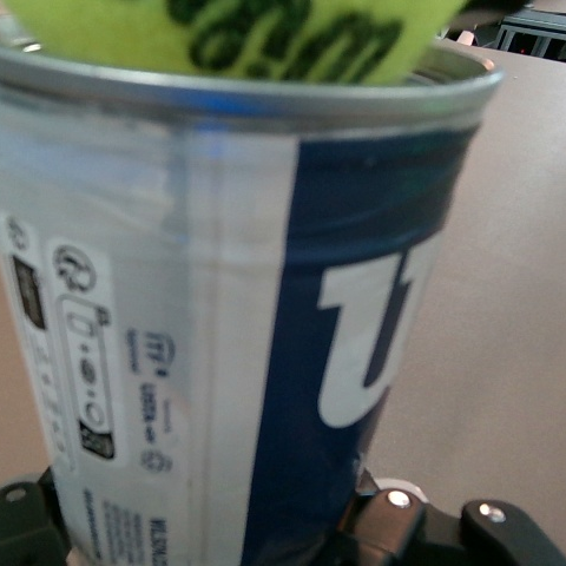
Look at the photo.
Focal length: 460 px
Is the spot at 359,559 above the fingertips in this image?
no
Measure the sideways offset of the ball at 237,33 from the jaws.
right: 1.0 cm
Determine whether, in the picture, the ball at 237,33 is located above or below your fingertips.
above
